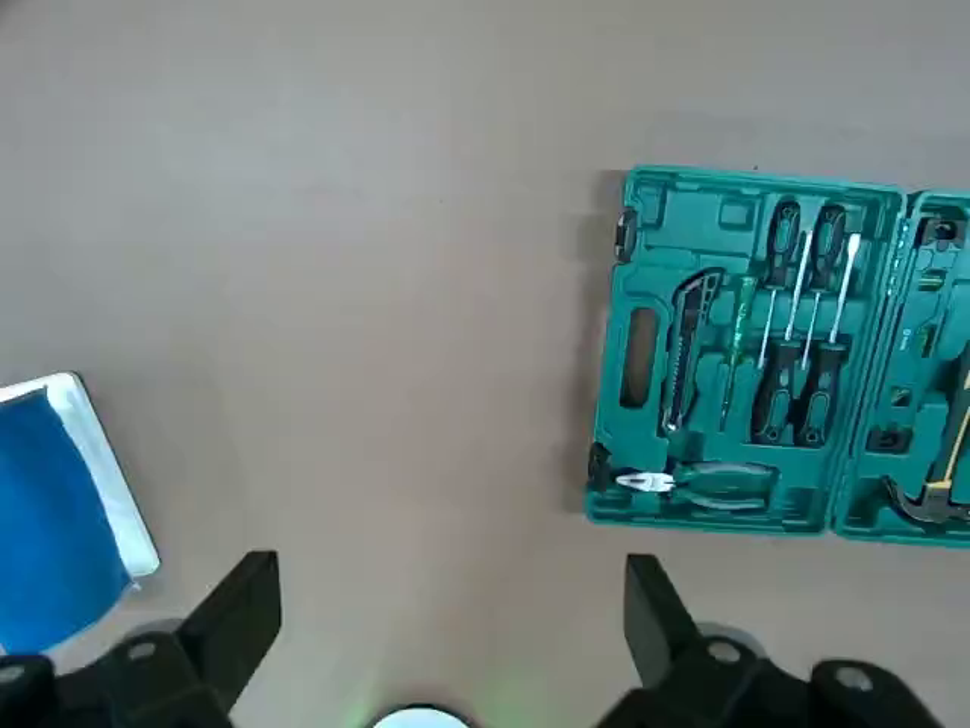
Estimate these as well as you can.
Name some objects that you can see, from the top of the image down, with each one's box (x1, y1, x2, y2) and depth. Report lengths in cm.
1. green plastic tool case: [585, 167, 970, 546]; 56.8 cm
2. black handled screwdriver: [758, 200, 800, 370]; 54.2 cm
3. black handled screwdriver: [800, 205, 846, 370]; 53.9 cm
4. black handled screwdriver: [752, 231, 812, 444]; 57.8 cm
5. black handled screwdriver: [794, 234, 861, 447]; 57.8 cm
6. black utility knife: [661, 268, 724, 432]; 56.1 cm
7. green voltage tester pen: [720, 276, 758, 431]; 55.5 cm
8. claw hammer: [884, 344, 970, 523]; 60.7 cm
9. blue cloth: [0, 390, 130, 654]; 55.1 cm
10. green handled pliers: [615, 461, 778, 511]; 61.0 cm

